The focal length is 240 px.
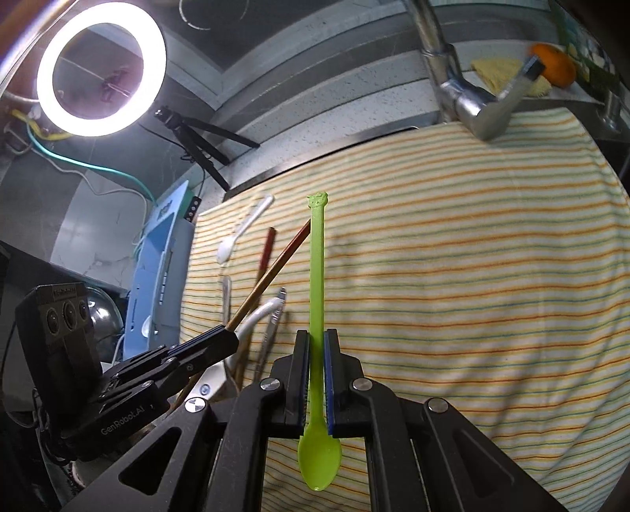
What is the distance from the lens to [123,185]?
0.525 m

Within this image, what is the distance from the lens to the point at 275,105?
334 millimetres

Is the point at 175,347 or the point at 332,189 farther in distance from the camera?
the point at 332,189

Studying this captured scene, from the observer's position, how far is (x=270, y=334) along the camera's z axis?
0.701ft

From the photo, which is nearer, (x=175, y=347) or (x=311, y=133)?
(x=175, y=347)

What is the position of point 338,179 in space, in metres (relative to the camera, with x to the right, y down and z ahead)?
(0.021, -0.090, 0.221)

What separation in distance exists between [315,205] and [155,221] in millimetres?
425

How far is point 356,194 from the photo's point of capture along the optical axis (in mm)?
203

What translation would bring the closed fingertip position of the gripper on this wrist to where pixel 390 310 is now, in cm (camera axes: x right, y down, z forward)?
(4.9, -1.2, 2.7)

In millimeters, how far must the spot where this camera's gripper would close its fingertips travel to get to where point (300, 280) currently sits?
89

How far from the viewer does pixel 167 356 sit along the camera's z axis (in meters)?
0.153

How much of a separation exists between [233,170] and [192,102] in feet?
0.686

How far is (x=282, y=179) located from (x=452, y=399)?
0.267m

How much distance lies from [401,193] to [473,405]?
0.527 ft

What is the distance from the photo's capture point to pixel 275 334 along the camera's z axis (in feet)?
0.692

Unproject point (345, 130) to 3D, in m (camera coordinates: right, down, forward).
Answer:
(0.041, -0.200, 0.297)

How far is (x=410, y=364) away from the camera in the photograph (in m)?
0.138

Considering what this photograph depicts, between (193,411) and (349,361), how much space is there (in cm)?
6.4

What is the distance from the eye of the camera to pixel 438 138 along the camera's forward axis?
0.170m

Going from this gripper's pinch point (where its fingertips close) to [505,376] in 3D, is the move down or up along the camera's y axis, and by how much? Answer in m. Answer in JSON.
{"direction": "down", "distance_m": 0.023}

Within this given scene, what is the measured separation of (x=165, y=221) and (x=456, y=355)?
461 millimetres

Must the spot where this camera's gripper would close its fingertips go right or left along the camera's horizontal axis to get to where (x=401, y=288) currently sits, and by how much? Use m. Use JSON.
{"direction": "right", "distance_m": 0.056}

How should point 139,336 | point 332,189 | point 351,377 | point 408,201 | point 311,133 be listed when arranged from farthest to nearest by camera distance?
point 139,336 → point 311,133 → point 332,189 → point 408,201 → point 351,377

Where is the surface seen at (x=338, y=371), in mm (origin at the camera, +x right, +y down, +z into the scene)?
(8, 37, 88)

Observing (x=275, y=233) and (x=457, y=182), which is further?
(x=275, y=233)

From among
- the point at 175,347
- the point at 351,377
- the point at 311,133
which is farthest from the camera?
the point at 311,133

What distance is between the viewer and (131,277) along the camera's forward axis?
22.08 inches
